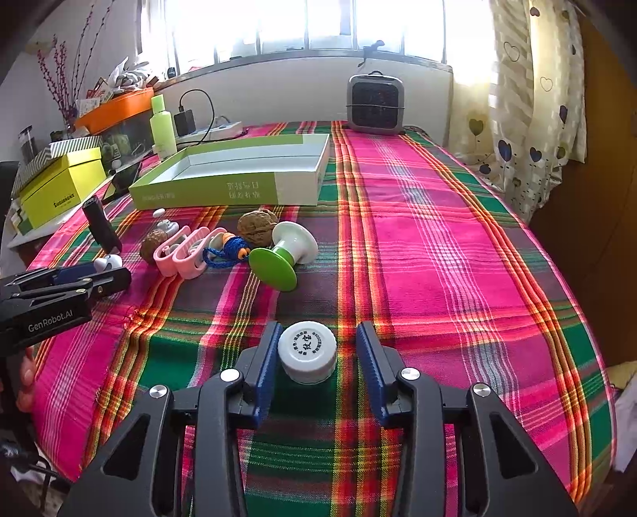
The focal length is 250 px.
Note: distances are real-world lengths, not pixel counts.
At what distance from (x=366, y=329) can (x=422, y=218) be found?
144 mm

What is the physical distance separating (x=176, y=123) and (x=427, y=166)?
0.596 m

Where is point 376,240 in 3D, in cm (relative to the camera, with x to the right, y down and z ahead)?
(4.6, -2.1, 18.8)

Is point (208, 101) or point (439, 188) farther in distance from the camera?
point (208, 101)

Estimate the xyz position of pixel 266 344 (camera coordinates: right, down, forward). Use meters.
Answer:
(-0.021, 0.032, 0.097)

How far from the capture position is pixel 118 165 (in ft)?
1.659

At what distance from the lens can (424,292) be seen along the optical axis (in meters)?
0.147

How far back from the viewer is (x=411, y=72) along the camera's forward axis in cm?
50.7

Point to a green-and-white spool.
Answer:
(285, 257)

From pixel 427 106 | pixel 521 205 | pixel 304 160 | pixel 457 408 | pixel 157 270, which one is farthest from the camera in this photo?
pixel 521 205

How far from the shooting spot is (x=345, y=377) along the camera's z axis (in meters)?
0.111

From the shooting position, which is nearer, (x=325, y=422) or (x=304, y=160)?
(x=325, y=422)

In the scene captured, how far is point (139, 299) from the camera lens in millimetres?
151

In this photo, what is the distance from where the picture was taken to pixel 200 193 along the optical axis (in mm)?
230

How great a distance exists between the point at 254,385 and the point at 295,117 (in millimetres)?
739

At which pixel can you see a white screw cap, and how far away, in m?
(307, 352), 0.104 m

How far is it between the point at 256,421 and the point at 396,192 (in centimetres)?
24.7

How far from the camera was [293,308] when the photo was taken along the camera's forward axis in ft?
0.472

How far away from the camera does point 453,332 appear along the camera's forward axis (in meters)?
0.122
